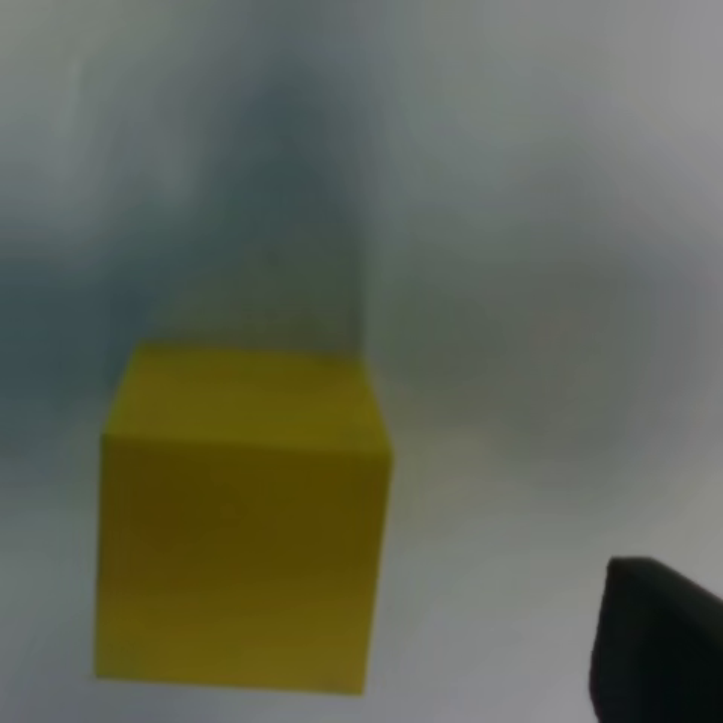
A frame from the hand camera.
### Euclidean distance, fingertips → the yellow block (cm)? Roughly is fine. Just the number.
2

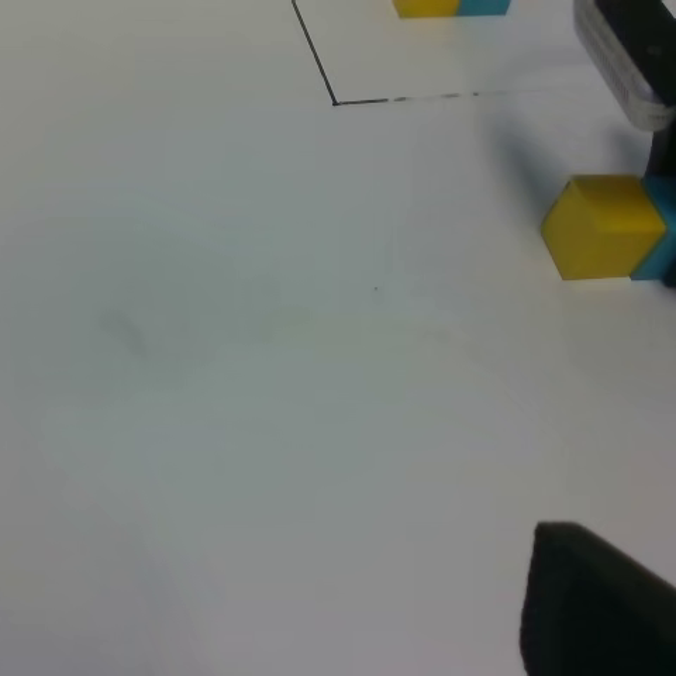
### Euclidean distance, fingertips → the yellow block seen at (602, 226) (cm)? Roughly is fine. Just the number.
37

